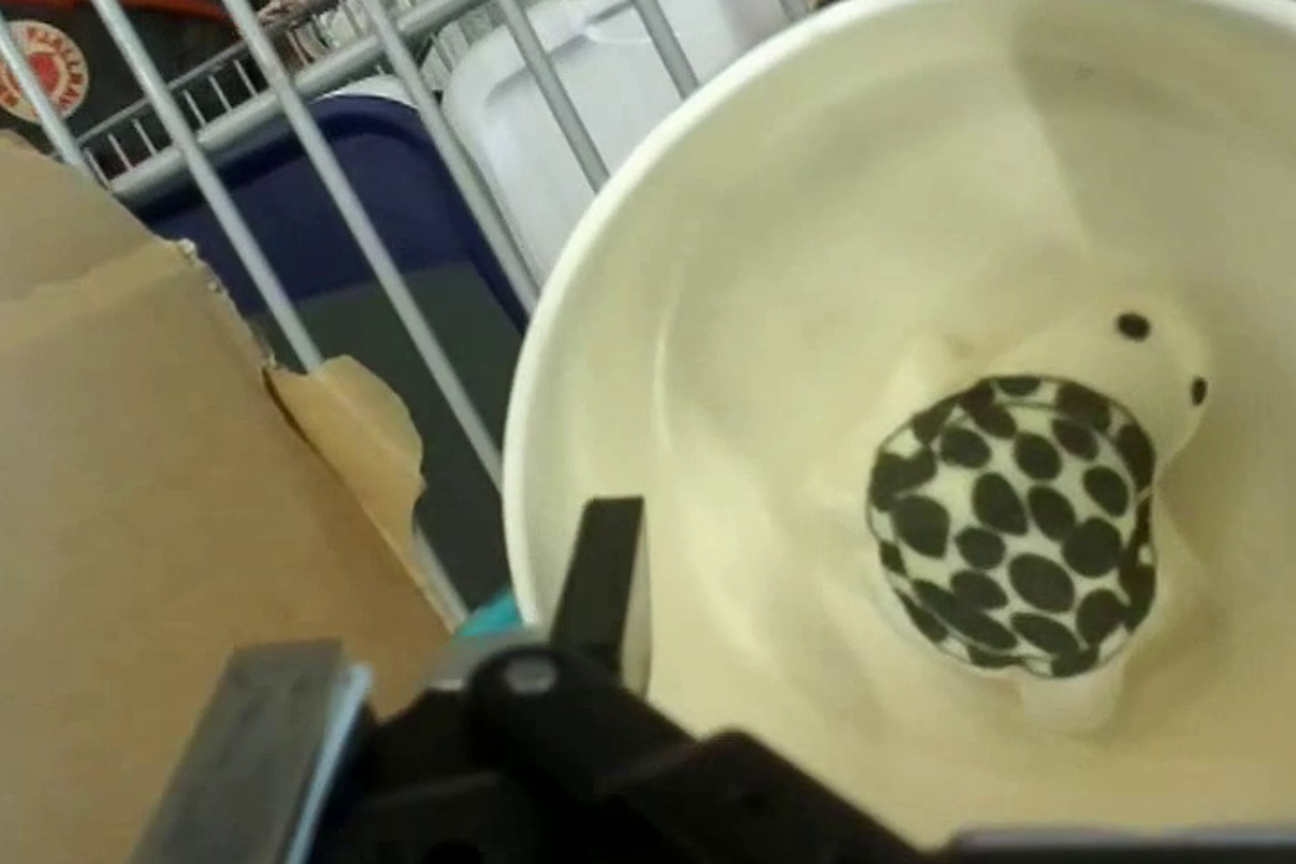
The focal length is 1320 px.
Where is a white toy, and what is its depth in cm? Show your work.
Pixel: (1020, 532)
Endpoints: (949, 657), (1153, 308)
Apparent span = sqrt((1153 - 949)**2 + (657 - 308)**2) = 404 px
True span ~ 6.4 cm
Distance = focal length * true span / apparent span = 1320 * 6.4 / 404 = 20.9 cm
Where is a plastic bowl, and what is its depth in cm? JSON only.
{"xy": [782, 211], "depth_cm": 18.1}
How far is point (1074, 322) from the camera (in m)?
0.196
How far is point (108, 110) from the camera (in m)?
0.870
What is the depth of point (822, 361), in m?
0.200
